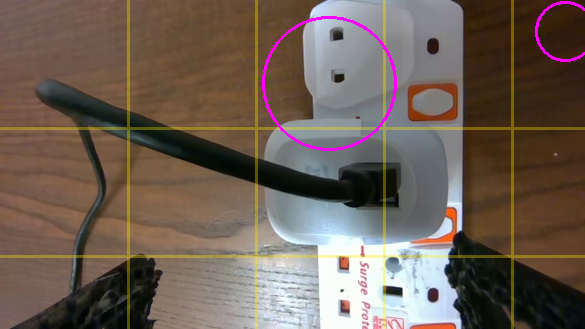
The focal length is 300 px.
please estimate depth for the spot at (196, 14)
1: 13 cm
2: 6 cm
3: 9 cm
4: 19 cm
4
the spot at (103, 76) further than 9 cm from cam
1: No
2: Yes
2
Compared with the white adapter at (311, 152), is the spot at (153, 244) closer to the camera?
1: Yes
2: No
2
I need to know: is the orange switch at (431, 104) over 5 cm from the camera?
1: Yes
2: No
1
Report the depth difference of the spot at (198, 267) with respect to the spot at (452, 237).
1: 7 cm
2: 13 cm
1
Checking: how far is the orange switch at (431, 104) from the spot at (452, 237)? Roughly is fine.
6 cm
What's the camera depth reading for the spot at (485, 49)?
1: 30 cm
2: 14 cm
2
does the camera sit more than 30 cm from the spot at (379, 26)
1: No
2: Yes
1
